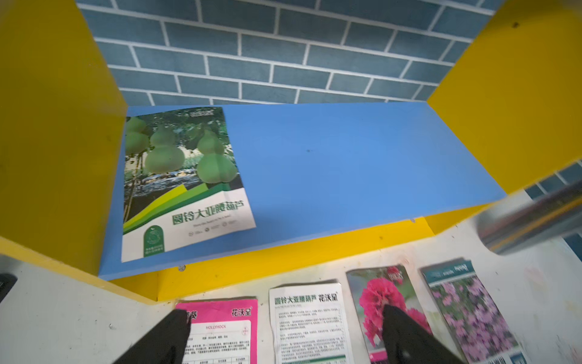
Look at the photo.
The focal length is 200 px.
- Shift the hand to face the seed bag seen at <178, 176>: how much over and up or down?
(A) left 0.109 metres, up 0.008 metres
(B) right 0.109 metres, up 0.008 metres
- A
- If the end effector travels 0.3 metres straight along where it's pointed, does it stop short of the seed bag seen at <178, 176>?
(A) Yes
(B) No
- B
